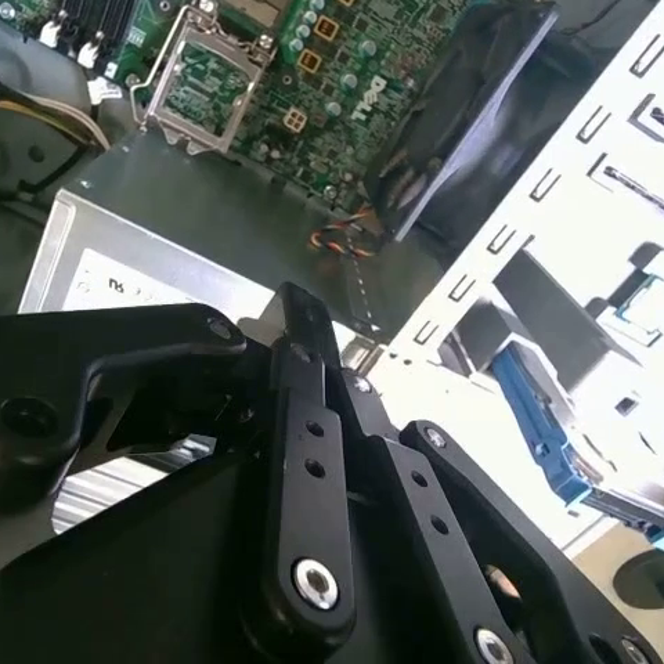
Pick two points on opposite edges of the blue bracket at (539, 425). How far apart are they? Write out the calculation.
True size ≈ 1.9 cm
Edges: (523, 434), (554, 418)
Size in pixels = √((554 - 523)² + (434 - 418)²) = 35 px
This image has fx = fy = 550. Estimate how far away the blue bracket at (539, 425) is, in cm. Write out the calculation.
Depth = focal length · true size / size in pixels = 550 · 1.9 / 35 = 29.9 cm
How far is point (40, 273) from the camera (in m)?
0.218
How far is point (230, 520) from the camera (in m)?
0.075
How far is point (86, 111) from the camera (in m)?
0.328
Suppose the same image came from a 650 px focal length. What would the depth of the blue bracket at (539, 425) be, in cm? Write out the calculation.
Depth = focal length · true size / size in pixels = 650 · 1.9 / 35 = 35.3 cm
